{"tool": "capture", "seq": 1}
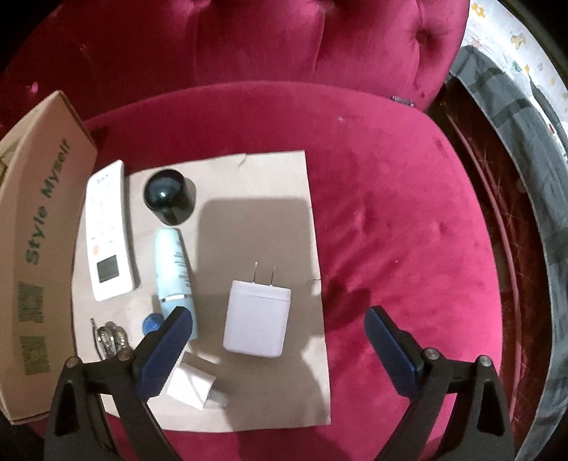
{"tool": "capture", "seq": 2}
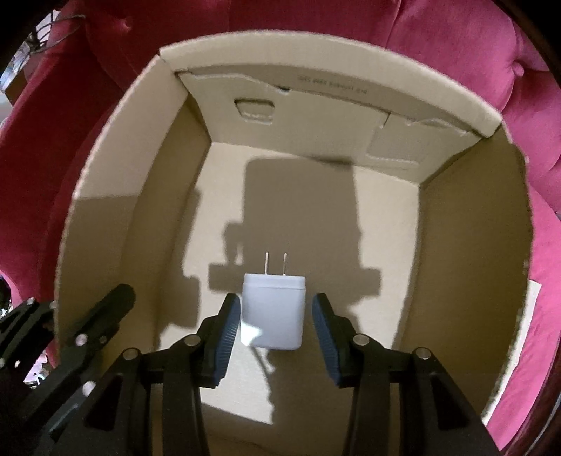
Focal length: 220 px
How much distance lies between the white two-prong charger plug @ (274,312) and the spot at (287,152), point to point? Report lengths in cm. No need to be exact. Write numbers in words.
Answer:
Thirteen centimetres
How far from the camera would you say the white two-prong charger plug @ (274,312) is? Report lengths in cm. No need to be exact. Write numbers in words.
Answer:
Thirteen centimetres
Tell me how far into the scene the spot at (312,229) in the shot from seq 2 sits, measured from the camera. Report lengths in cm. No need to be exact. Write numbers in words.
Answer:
Seventeen centimetres
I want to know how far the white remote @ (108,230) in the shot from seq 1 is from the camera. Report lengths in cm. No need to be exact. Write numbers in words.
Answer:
Fifteen centimetres
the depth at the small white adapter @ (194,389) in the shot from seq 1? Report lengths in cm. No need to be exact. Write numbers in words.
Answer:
Twelve centimetres
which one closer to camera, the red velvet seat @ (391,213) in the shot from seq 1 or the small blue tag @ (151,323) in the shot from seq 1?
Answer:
The small blue tag
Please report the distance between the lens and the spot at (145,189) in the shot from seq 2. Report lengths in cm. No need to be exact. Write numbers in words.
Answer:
Eleven centimetres
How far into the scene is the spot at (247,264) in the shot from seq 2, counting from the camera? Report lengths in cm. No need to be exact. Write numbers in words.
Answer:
Seventeen centimetres
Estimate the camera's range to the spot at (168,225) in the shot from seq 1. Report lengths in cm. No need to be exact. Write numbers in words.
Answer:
Seventeen centimetres
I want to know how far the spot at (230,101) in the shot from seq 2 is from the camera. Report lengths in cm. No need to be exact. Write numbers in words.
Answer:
Thirteen centimetres
